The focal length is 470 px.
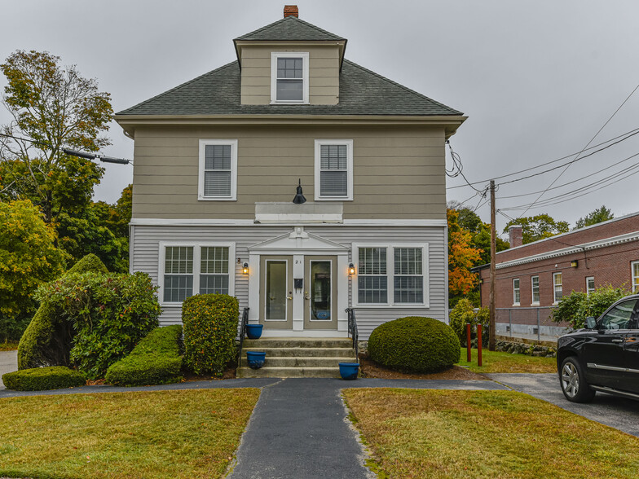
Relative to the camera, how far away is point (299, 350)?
1145cm

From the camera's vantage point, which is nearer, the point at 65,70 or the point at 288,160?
the point at 288,160

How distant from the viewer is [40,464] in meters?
4.71

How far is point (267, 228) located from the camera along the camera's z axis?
13079mm

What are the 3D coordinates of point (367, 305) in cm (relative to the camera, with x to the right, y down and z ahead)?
(132, 178, 1288)

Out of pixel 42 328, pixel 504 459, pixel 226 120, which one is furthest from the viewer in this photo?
pixel 226 120

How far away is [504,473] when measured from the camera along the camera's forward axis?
4.51 meters

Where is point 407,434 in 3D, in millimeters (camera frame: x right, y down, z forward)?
(1082, 2388, 5800)

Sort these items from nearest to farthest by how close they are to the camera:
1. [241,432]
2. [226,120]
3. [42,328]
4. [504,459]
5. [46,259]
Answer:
[504,459], [241,432], [42,328], [226,120], [46,259]

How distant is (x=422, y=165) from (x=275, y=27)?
6347mm

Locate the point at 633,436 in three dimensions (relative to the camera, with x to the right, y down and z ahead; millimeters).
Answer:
(3863, 2419, 5825)

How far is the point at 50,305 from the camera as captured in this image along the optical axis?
10811mm

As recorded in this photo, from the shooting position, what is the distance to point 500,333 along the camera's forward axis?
2380cm

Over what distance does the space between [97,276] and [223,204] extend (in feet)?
12.4

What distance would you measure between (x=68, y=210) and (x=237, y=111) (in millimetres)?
16103

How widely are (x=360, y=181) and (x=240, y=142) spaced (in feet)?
11.6

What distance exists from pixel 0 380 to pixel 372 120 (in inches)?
436

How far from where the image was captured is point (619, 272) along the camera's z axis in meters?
20.1

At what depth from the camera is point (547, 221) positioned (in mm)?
50165

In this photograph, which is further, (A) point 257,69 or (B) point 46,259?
(B) point 46,259

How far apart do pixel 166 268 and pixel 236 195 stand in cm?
277

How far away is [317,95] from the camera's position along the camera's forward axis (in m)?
13.9
